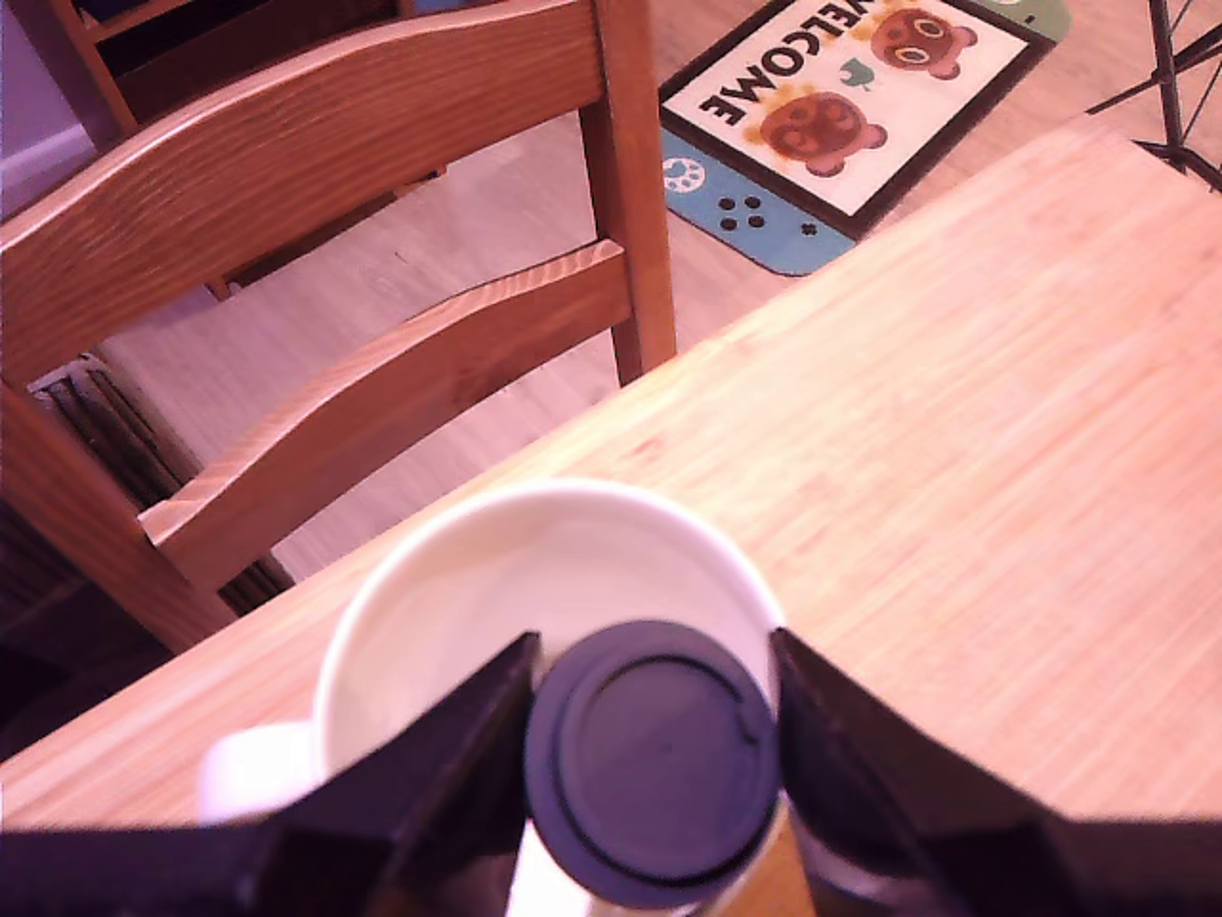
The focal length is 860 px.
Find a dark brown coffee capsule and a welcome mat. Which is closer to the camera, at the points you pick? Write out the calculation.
Dark brown coffee capsule: pixel (652, 765), depth ≈ 10.8 cm
Welcome mat: pixel (850, 86), depth ≈ 143.2 cm
Depths: 10.8 < 143.2
Answer: dark brown coffee capsule
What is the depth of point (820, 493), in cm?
25.3
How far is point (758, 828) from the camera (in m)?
0.105
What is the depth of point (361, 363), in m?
0.411
